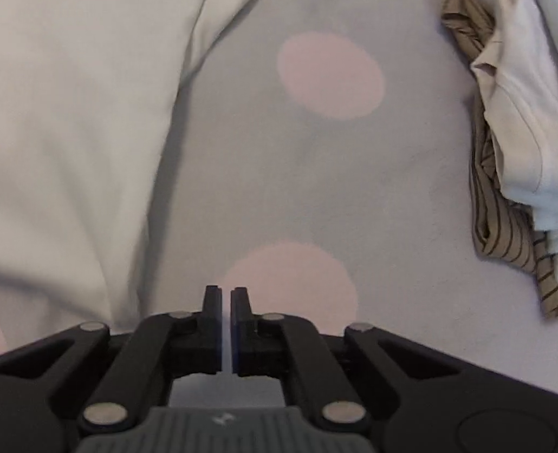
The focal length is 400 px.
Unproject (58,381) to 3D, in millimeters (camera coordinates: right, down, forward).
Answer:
(-38, 28, 61)

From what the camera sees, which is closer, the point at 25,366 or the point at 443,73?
the point at 25,366

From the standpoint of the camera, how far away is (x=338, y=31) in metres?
0.260

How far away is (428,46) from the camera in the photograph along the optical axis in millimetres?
272

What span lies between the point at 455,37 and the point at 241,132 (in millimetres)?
191

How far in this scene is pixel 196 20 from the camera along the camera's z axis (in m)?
0.242

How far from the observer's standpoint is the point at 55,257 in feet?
0.597

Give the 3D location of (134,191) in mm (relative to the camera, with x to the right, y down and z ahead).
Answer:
(-74, -18, 200)

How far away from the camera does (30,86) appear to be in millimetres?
205

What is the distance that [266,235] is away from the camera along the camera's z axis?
0.682 ft

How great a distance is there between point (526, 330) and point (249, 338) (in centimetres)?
21.3

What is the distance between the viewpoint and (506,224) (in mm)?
218

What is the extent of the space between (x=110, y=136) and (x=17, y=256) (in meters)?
0.083

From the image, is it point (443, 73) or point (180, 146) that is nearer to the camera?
point (180, 146)

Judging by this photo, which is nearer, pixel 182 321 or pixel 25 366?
pixel 25 366

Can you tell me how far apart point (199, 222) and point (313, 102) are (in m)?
0.101

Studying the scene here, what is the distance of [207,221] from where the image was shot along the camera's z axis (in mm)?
204

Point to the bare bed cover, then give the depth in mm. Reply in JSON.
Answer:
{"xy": [315, 171], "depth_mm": 223}
